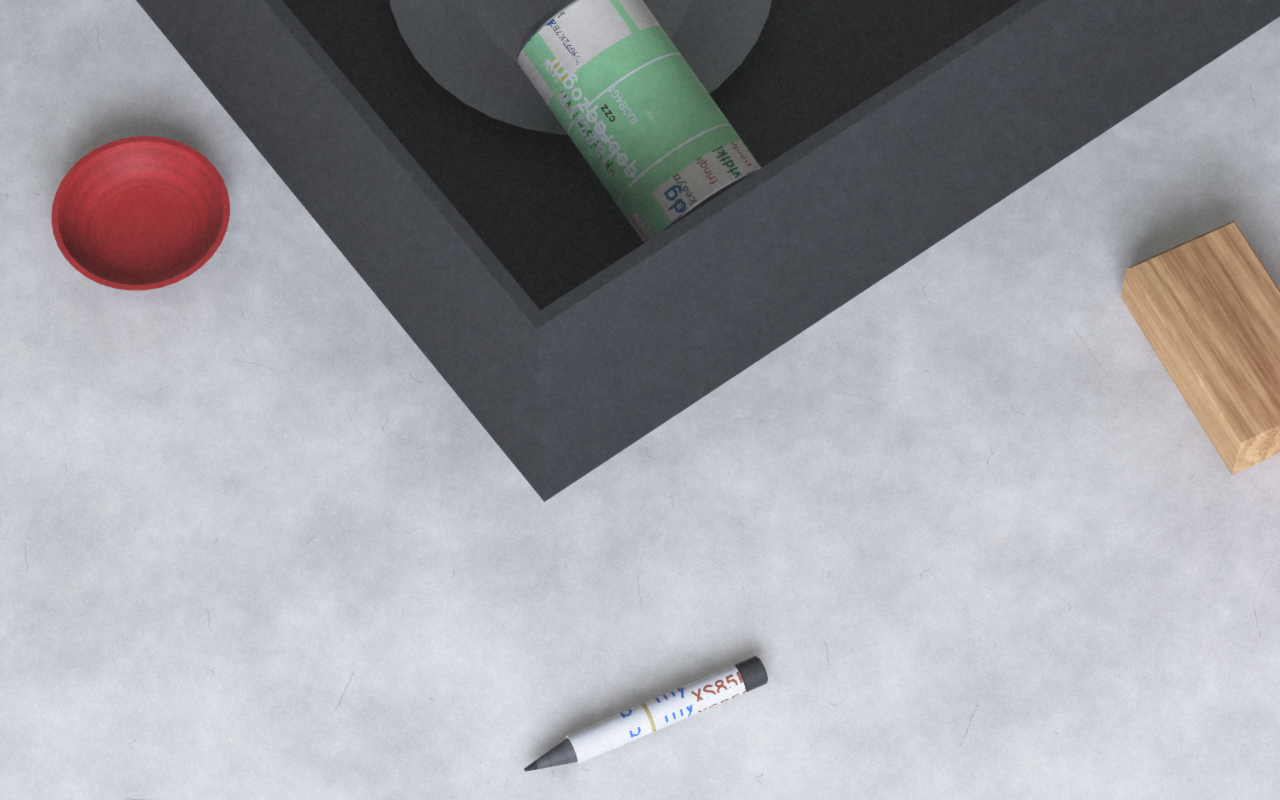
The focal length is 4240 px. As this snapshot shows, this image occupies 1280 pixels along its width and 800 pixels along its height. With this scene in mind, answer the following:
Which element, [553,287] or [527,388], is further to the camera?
[553,287]

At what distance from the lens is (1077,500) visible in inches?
78.31

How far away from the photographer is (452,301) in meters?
1.929

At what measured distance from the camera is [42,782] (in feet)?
6.308

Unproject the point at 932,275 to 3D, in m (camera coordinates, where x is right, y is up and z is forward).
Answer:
(0.141, 0.060, 2.045)

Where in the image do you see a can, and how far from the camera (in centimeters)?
[634,110], 199.1 centimeters

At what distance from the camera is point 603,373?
191.9 centimetres

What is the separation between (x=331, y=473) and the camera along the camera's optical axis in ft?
6.546

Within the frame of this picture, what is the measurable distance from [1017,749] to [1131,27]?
13.69 inches

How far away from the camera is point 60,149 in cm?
207.7

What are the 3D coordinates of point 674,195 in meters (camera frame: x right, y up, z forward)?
(0.016, 0.096, 1.985)

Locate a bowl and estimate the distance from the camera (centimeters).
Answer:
[140, 213], 205.5 centimeters

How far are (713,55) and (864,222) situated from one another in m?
0.152

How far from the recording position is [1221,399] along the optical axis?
1.979 metres

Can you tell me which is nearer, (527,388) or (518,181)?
(527,388)

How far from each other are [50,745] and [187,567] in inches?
4.20

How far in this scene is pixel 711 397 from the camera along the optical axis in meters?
2.014

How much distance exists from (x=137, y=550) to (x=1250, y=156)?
57.4cm
